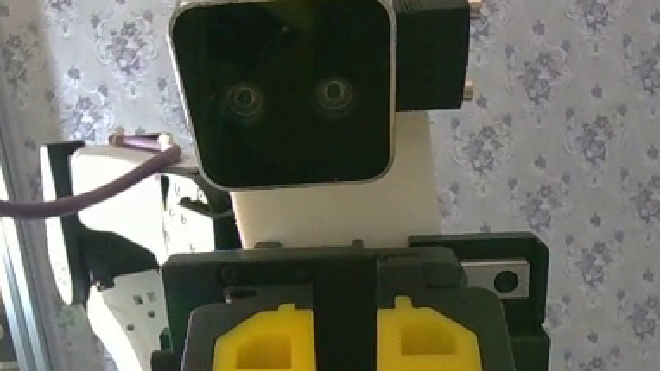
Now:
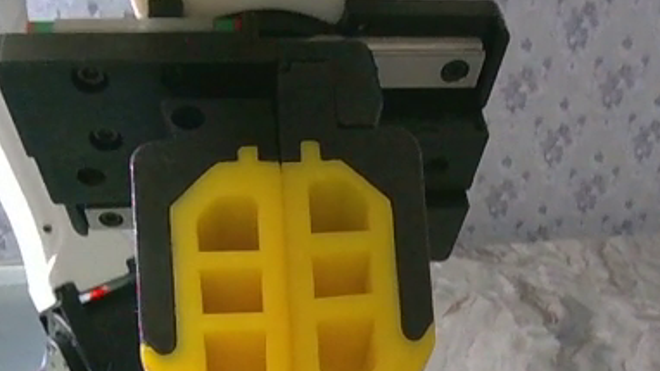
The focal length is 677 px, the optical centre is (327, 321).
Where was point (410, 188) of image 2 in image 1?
moved
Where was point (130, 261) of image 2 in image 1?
out of view
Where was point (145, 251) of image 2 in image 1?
moved
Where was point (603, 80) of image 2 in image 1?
out of view
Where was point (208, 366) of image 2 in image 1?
moved
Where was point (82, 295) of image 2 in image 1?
out of view
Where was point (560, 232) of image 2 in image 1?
out of view
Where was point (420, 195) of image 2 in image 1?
moved
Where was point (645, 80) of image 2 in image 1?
out of view
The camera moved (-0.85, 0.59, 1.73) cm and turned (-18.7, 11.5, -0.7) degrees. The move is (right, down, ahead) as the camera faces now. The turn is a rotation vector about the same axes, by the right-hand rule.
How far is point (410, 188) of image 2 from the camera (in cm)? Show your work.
Same point in image 1: it moved, so can't triangulate
Estimated depth ≈ 12.2 cm
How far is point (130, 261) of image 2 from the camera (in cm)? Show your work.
Same point in image 1: out of view, so can't triangulate
Estimated depth ≈ 42.9 cm
